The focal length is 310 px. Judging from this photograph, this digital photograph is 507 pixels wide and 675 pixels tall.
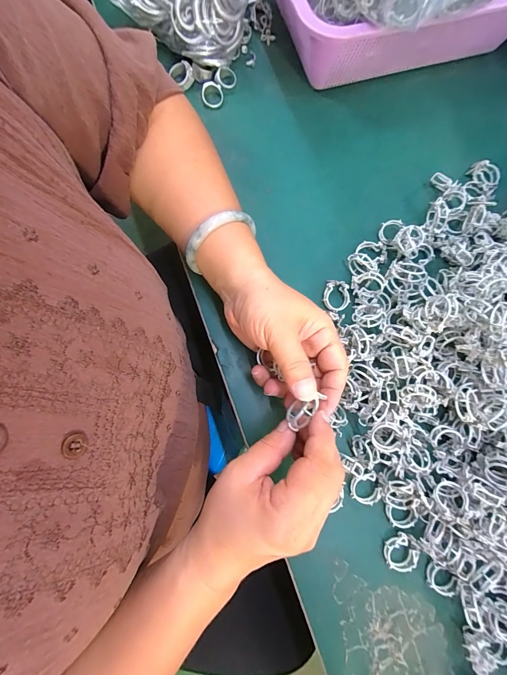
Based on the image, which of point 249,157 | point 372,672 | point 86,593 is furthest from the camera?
point 249,157

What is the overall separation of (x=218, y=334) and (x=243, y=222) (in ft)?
0.344

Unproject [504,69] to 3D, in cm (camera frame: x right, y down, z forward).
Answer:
(31.3, -33.4, 38.3)

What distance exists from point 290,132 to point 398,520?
16.19 inches

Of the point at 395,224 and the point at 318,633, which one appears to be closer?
the point at 318,633

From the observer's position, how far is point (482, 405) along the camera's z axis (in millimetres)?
258

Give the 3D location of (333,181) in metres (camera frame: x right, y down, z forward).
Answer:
(0.087, -0.170, 0.334)

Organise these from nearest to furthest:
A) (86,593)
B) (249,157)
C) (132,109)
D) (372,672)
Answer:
(86,593) → (132,109) → (372,672) → (249,157)

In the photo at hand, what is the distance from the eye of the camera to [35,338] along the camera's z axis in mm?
151

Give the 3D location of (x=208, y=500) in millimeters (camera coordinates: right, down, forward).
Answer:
(-30, 109, 205)

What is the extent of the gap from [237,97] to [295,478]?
400 millimetres

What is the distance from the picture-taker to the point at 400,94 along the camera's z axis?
0.362m

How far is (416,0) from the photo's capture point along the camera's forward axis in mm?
258

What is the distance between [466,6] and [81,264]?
1.318 ft

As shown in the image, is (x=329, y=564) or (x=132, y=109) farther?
(x=329, y=564)

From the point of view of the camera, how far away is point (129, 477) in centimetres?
18.4

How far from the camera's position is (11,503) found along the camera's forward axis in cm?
13.5

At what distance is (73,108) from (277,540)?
280 millimetres

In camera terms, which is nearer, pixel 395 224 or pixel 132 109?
pixel 132 109

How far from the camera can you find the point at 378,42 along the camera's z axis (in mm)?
293

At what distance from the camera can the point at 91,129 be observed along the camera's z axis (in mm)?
204

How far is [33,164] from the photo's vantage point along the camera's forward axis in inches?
5.95

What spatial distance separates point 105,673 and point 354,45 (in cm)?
52.5
